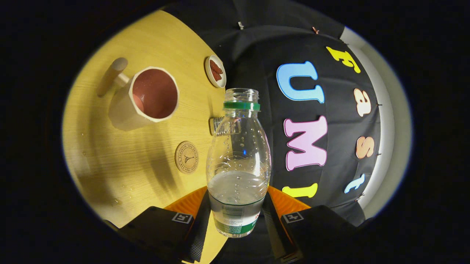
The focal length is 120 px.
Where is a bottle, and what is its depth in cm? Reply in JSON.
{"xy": [238, 161], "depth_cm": 9.3}
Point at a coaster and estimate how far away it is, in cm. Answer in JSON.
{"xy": [186, 157], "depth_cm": 28.5}
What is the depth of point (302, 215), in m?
0.06
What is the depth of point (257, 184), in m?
0.09
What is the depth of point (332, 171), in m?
0.59
